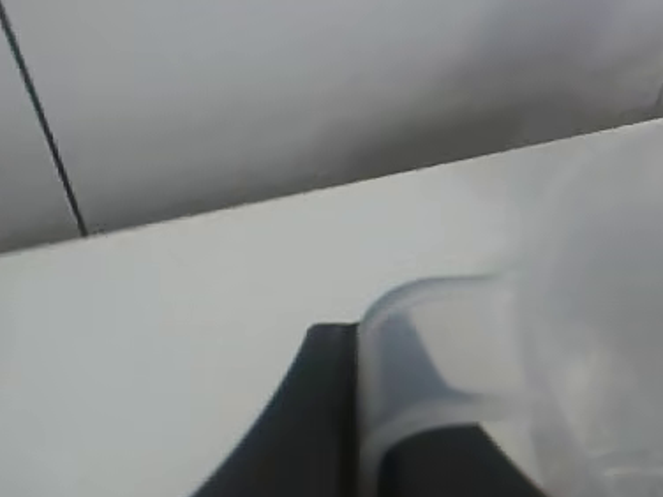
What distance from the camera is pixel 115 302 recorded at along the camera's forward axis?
0.44 m

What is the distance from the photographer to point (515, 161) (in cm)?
51.3

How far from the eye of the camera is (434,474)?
0.08 metres

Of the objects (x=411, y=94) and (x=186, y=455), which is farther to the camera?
(x=411, y=94)

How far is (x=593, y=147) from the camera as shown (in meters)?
0.52

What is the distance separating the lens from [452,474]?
83mm

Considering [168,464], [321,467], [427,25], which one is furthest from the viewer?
[427,25]

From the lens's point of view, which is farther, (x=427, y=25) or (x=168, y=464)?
(x=427, y=25)

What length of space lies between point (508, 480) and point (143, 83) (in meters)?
0.41

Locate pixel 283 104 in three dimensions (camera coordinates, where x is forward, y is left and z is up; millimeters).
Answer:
(504, 27, 81)

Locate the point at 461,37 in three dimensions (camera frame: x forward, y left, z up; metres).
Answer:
(0.499, -0.073, 0.119)

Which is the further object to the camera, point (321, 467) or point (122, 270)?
point (122, 270)

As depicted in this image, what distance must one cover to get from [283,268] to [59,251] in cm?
11.2

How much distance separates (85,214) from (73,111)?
0.289ft

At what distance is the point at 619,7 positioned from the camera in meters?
0.52

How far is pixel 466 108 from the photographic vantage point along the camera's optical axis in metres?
0.56

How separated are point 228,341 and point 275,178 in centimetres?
15.4

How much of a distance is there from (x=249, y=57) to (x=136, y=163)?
94 mm

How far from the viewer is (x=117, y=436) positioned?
0.40 metres

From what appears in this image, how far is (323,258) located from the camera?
46.4cm

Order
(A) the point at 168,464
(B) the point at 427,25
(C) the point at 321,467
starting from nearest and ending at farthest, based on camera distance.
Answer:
1. (C) the point at 321,467
2. (A) the point at 168,464
3. (B) the point at 427,25

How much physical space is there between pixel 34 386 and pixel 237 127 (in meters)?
0.18

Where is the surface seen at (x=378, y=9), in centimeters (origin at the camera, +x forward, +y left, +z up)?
(46.3, -2.4, 12.5)
